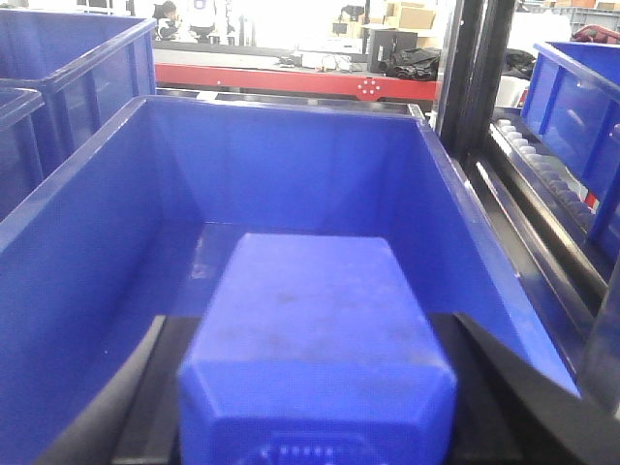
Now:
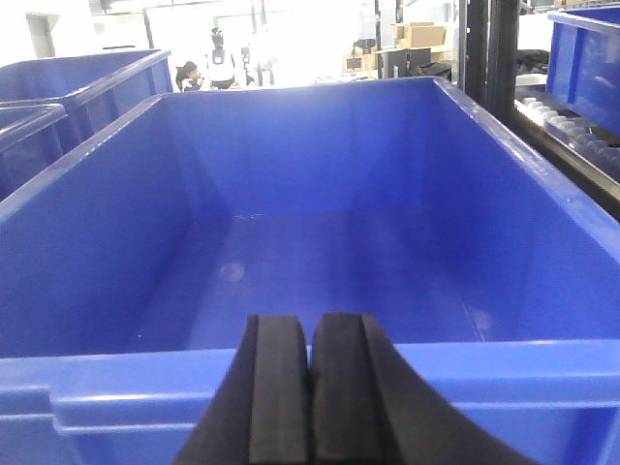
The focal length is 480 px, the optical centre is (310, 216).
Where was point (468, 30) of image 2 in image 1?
[457, 50]
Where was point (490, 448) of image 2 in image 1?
on the gripper
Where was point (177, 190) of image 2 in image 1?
[153, 194]
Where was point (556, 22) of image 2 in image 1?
[540, 53]
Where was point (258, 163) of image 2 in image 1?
[236, 175]
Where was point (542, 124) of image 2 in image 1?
[511, 154]
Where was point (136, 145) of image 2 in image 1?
[116, 158]
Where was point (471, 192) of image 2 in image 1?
[436, 252]
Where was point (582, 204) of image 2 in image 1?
[531, 324]
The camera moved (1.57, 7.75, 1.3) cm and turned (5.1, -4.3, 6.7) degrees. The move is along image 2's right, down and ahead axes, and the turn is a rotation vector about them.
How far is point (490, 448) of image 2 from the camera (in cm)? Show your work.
Same point in image 1: it moves with the camera, so can't triangulate
Depth ~ 6.8 cm
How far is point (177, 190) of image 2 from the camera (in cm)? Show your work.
Same point in image 1: (153, 194)
Lens distortion: small
With the camera's turn undone = (153, 194) rotated by (-5.1, 4.3, -6.7) degrees = (193, 253)
Shift in y = 253 - 190 = 63 px
Pixels from centre = 253 - 216 = 37 px
Depth = (focal length * move down - pixels from centre * move ahead) / shift = (480 * 7.75 - 37 * 1.3) / 63 = (3720 - 48.1) / 63 = 3671.9 / 63 = 58.3 cm
